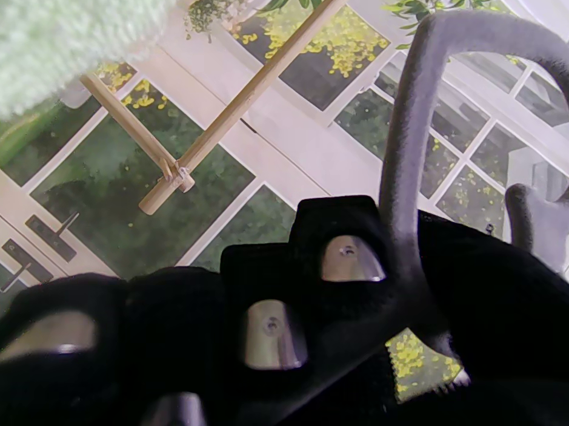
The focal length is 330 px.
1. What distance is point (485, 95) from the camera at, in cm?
Point (485, 95) sits about 53.1 centimeters away.
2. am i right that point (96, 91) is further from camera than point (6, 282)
No.
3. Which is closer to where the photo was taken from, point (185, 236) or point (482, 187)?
point (185, 236)
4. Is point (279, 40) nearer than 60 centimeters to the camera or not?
Yes.
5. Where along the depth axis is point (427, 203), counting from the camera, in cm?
The depth is 47.8 centimeters.
